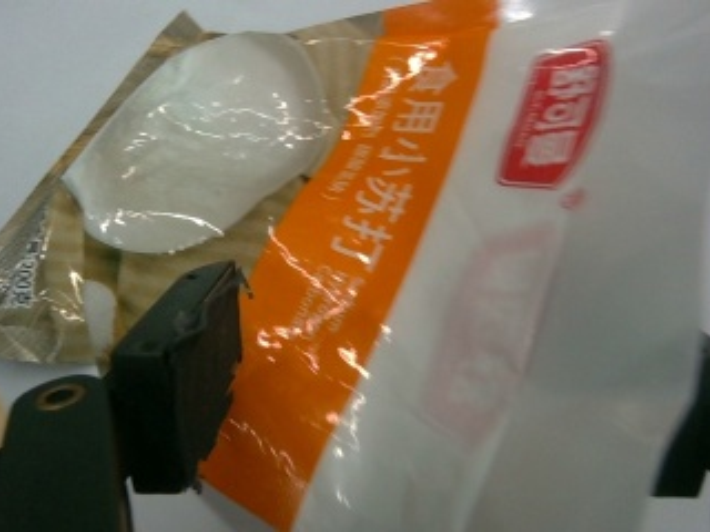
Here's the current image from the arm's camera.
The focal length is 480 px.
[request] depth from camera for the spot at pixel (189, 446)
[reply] About 7.1 cm
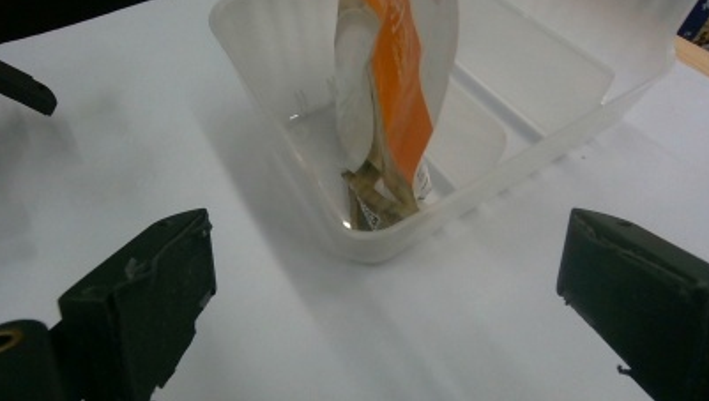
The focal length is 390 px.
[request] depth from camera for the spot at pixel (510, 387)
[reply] About 17.8 cm
